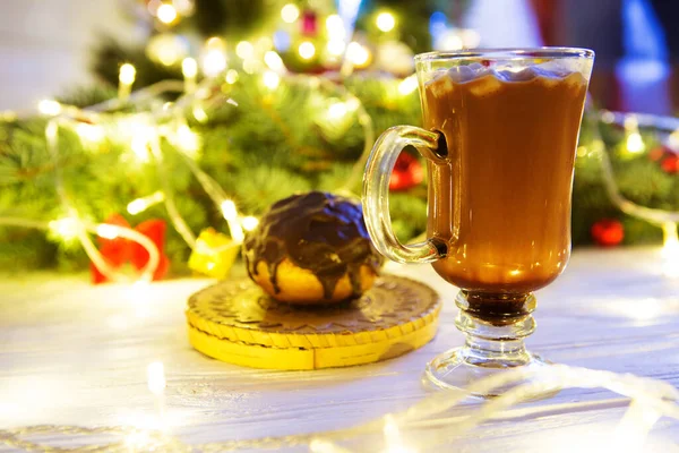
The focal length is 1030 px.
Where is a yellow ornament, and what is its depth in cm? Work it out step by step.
Location: (213, 254)
Edge pixels: (200, 272), (225, 236)
Apparent size = sqrt((225 - 200)**2 + (272 - 236)**2) = 44 px
Real size ~ 2.8 cm
Depth = focal length * real size / apparent size = 1030 * 2.8 / 44 = 65.5 cm
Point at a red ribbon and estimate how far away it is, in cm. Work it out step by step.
Location: (132, 248)
Edge pixels: (89, 265), (164, 237)
Apparent size = sqrt((164 - 89)**2 + (265 - 237)**2) = 80 px
Real size ~ 5.3 cm
Depth = focal length * real size / apparent size = 1030 * 5.3 / 80 = 68.2 cm
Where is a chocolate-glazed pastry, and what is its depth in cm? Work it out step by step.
Location: (312, 250)
Edge pixels: (243, 248), (380, 256)
Apparent size = sqrt((380 - 243)**2 + (256 - 248)**2) = 137 px
Real size ~ 6.8 cm
Depth = focal length * real size / apparent size = 1030 * 6.8 / 137 = 51.1 cm
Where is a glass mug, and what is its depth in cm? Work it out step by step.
Location: (489, 190)
Edge pixels: (465, 384), (503, 51)
Apparent size = sqrt((503 - 465)**2 + (384 - 51)**2) = 335 px
Real size ~ 14.9 cm
Depth = focal length * real size / apparent size = 1030 * 14.9 / 335 = 45.8 cm
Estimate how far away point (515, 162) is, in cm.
45.2
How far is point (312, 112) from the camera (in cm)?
72.9
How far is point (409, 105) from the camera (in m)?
0.764
